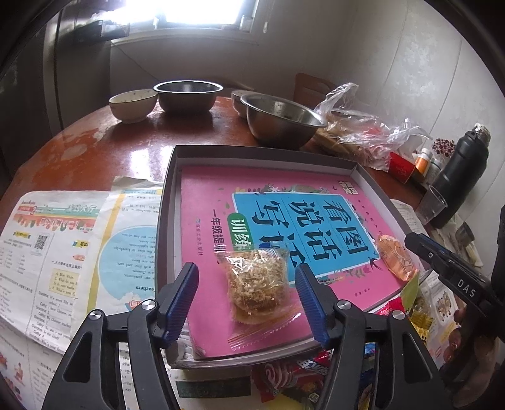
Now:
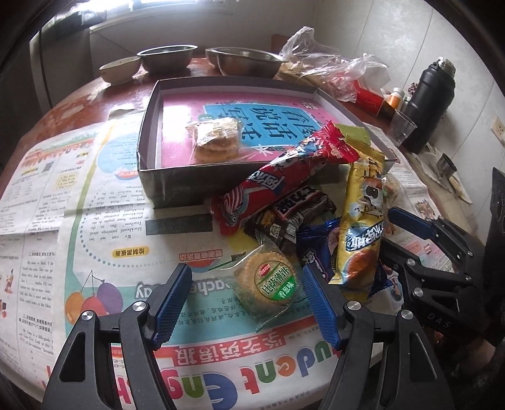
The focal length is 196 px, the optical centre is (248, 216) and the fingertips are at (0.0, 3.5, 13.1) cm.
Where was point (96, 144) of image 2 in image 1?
[96, 236]
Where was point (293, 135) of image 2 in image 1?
[337, 251]
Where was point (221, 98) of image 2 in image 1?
[253, 178]
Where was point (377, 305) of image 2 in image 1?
out of view
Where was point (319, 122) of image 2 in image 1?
[360, 217]
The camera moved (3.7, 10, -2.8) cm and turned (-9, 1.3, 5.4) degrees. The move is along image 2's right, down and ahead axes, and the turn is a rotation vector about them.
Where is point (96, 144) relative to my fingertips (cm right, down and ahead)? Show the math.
In image 1: (96, 236)
Lens distortion: too large to triangulate
Depth: about 17.9 cm
Right of the camera: about -19.4 cm
Down from the camera: about -9.0 cm
Offset = (right, down, depth) - fingertips = (-19.4, -9.0, 17.9) - (0.0, 3.5, 13.1) = (-19.4, -12.5, 4.8) cm
Between the fingers? no
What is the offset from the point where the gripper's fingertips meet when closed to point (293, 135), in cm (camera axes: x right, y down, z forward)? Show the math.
In image 1: (337, 251)
Lens distortion: too large to triangulate
Depth: about 22.6 cm
Right of the camera: about 5.6 cm
Down from the camera: about -10.2 cm
Offset = (right, down, depth) - fingertips = (5.6, -10.2, 22.6) - (0.0, 3.5, 13.1) = (5.6, -13.7, 9.5) cm
Between the fingers? no
